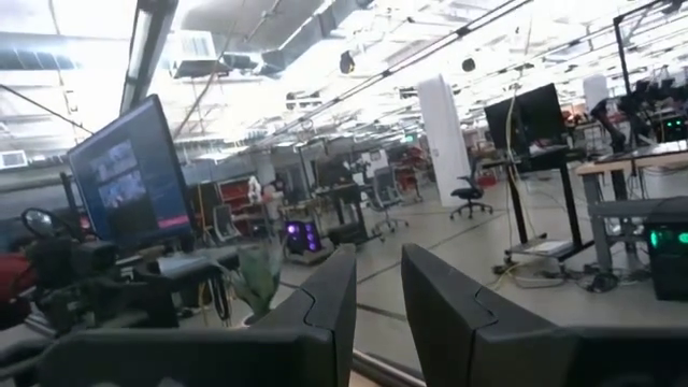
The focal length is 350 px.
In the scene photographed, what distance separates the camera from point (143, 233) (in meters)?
1.188

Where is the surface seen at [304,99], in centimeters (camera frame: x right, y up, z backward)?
(-64.8, 152.9, -556.1)

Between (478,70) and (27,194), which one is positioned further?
(478,70)

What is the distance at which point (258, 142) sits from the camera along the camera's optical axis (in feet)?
18.020

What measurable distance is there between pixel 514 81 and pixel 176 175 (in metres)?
5.207

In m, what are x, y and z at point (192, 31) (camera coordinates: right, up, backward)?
(-1.634, 1.754, -3.707)

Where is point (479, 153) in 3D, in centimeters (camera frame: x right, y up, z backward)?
(212.7, 66.6, -549.9)

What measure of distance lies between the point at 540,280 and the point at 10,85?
5378mm

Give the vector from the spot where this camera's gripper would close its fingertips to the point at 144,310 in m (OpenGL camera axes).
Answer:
(-0.610, -0.324, -0.923)

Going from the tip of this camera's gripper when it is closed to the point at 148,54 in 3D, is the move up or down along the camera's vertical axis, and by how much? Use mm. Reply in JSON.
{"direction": "up", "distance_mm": 1086}

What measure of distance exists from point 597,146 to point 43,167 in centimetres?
562.6

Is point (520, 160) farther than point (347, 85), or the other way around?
point (347, 85)

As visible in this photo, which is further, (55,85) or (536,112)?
(55,85)

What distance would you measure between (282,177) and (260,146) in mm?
593

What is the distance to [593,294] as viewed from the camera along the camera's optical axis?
91.55 inches

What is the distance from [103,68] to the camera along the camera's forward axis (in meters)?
3.797

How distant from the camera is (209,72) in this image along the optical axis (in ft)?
14.268

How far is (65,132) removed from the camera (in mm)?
4019

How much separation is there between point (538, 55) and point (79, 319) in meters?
5.657

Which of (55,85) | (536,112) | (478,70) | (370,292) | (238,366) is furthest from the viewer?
(478,70)

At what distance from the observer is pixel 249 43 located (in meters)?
4.214

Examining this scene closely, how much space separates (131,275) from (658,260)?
2704 millimetres

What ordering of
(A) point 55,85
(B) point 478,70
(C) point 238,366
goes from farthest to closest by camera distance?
(B) point 478,70, (A) point 55,85, (C) point 238,366

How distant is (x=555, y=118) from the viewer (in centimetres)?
280.3

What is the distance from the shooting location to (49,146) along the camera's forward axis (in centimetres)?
402.5

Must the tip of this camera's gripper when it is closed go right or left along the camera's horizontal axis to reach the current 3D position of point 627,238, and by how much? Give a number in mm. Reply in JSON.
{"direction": "right", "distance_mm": 1965}

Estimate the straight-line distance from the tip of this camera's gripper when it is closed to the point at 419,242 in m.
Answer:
4.648
